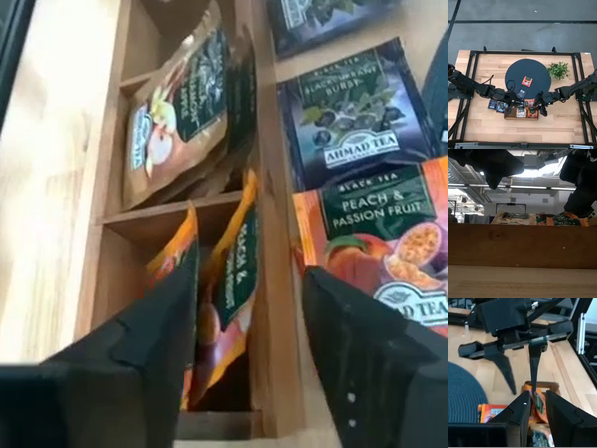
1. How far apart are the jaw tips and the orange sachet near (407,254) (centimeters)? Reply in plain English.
Estimated at 7.9cm.
